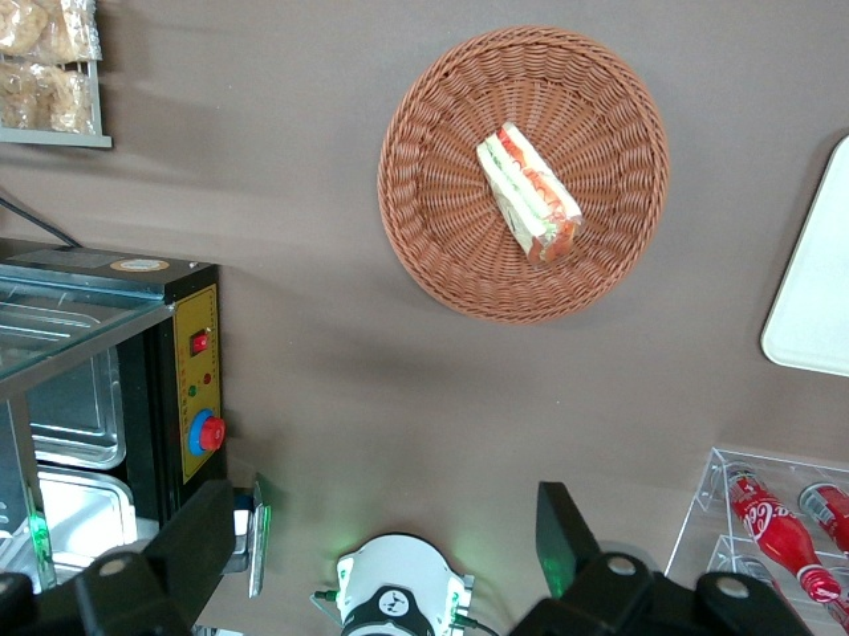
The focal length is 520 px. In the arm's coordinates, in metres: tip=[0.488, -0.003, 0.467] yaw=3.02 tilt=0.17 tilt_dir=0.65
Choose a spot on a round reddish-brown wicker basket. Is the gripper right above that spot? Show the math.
Round reddish-brown wicker basket: pixel (438, 253)
Spot straight below the gripper: (461, 261)
Error right in the picture ≈ -0.027 m
Error up in the picture ≈ 0.011 m
Picture right, in the arm's axes = (cos(yaw), sin(yaw)) = (cos(3.02), sin(3.02)) = (-0.993, 0.121)
Picture up, in the arm's axes = (-sin(yaw), cos(yaw)) = (-0.121, -0.993)
Move = error right · picture right + error up · picture up = -0.027 · (-0.993, 0.121) + 0.011 · (-0.121, -0.993) = (0.025, -0.014) m
Goal = tip + move = (0.488, -0.003) + (0.025, -0.014) = (0.513, -0.017) m
Distance to move = √(0.025² + (-0.014)²) = 0.029 m
Lined up (within 0.02 m)? 0.029 ≥ 0.02, so no
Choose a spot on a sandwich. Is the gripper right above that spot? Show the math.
Sandwich: pixel (529, 192)
Spot straight below the gripper: (461, 261)
Error right in the picture ≈ 0.067 m
Error up in the picture ≈ 0.081 m
Picture right, in the arm's axes = (cos(yaw), sin(yaw)) = (cos(3.02), sin(3.02)) = (-0.993, 0.121)
Picture up, in the arm's axes = (-sin(yaw), cos(yaw)) = (-0.121, -0.993)
Move = error right · picture right + error up · picture up = 0.067 · (-0.993, 0.121) + 0.081 · (-0.121, -0.993) = (-0.076, -0.072) m
Goal = tip + move = (0.488, -0.003) + (-0.076, -0.072) = (0.412, -0.075) m
Distance to move = √((-0.076)² + (-0.072)²) = 0.105 m
Lined up (within 0.02 m)? 0.105 ≥ 0.02, so no
